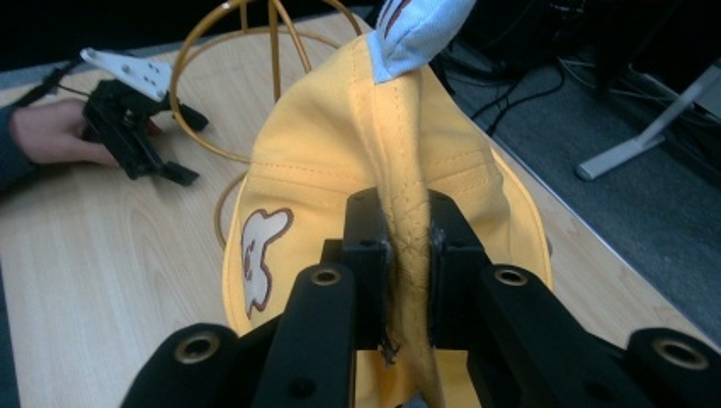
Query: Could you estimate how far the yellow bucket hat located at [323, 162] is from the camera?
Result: Measured from the camera, the yellow bucket hat located at [323, 162] is 5.1 in away.
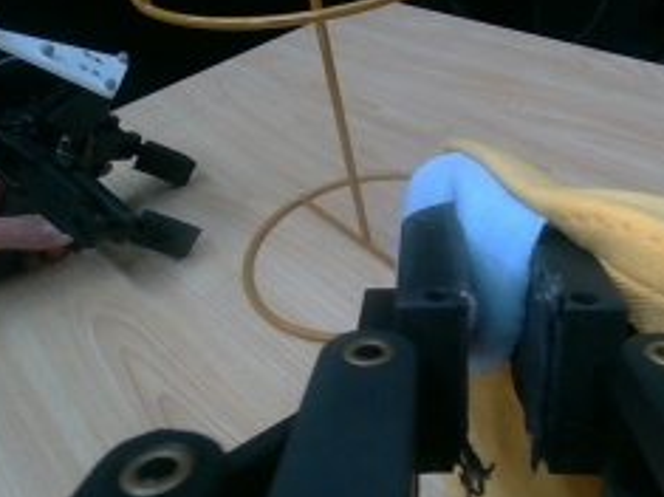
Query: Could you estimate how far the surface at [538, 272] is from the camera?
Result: Measured from the camera, the surface at [538, 272] is 3.3 in away.
